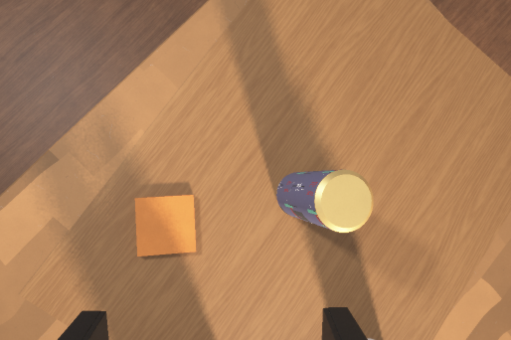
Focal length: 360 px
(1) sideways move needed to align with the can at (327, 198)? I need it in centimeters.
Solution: right 8.1 centimeters
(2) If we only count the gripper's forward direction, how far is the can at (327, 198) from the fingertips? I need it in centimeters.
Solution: 17.0 centimeters
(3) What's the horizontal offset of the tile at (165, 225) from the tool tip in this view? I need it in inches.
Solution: left 2.9 inches
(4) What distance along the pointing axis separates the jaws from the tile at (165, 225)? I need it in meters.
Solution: 0.263 meters
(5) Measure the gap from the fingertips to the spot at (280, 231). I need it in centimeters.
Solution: 30.2 centimeters
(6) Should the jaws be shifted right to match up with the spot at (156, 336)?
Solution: no
